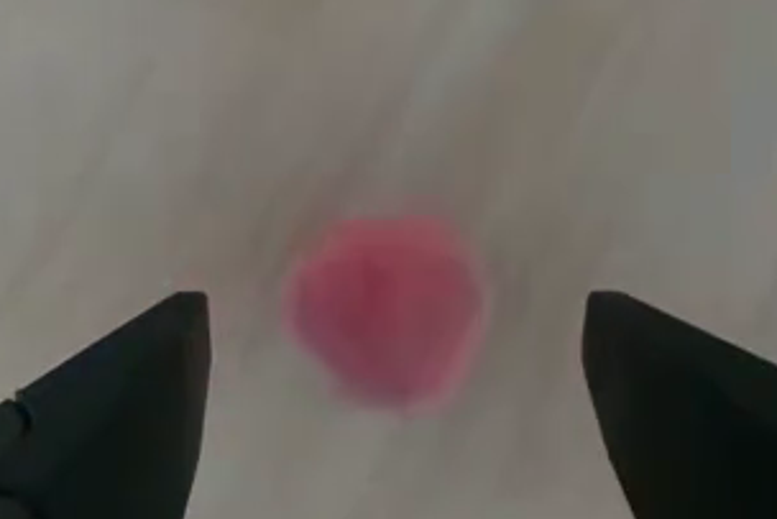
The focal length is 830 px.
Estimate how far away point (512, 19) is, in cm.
13.6
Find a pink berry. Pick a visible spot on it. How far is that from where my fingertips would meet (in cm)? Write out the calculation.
Where the fingertips would meet: at (405, 336), depth ≈ 11.0 cm
Pink berry: at (382, 292), depth ≈ 14.0 cm
Ahead = object depth - fingertip depth = 14.0 - 11.0 = 3.0 cm
Right of the fingertips ≈ -0.1 cm
Down from the fingertips ≈ -0.2 cm
Straight-line distance = √(ahead² + right² + down²) = √(3.0² + (-0.1)² + (-0.2)²) = 3.0 cm
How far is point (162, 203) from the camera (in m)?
0.136
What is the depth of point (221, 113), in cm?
13.5
